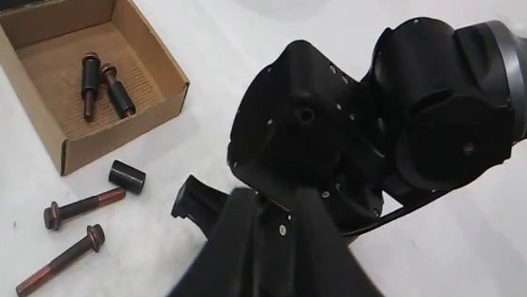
Would a person facing the camera need to reach to their left to get the cardboard box @ x=163, y=73? Return JSON.
=> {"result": "no"}
The cardboard box @ x=163, y=73 lands on which side, left or right, if the image is flipped top-to-bottom? Return JSON.
=> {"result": "left"}
